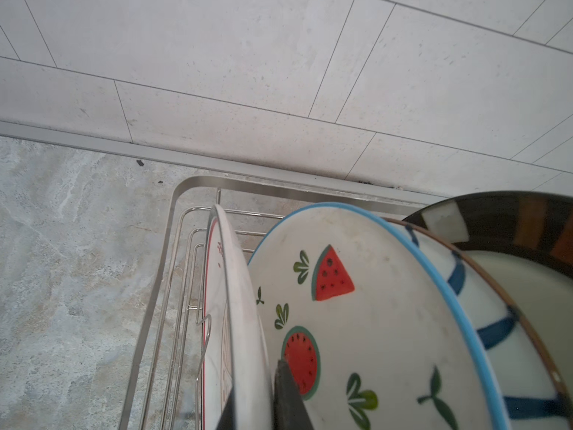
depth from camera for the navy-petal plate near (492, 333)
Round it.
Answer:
approximately 11cm
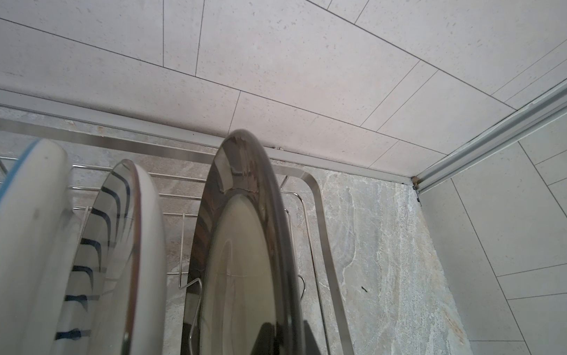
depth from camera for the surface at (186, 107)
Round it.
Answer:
approximately 35cm
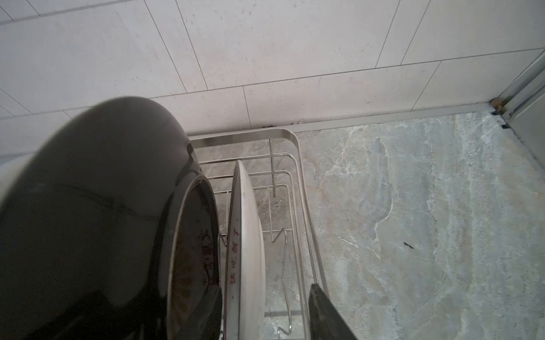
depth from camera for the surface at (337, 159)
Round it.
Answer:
approximately 33cm
